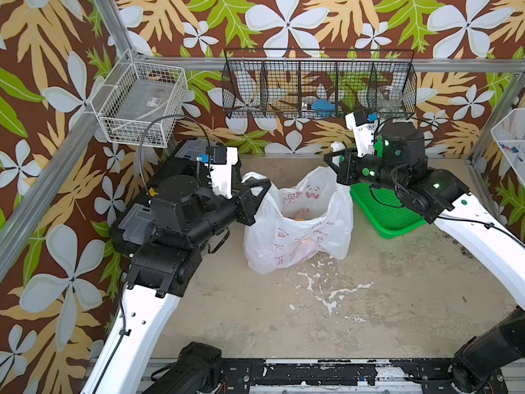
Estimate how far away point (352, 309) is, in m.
0.864
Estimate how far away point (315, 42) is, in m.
0.912
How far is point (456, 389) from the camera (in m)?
0.731
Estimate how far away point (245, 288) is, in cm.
90.9
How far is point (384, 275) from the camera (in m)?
0.928
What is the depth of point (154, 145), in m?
0.821
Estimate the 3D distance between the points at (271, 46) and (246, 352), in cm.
84.8
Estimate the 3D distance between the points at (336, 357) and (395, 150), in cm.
56.4
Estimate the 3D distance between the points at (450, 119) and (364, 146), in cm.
68.2
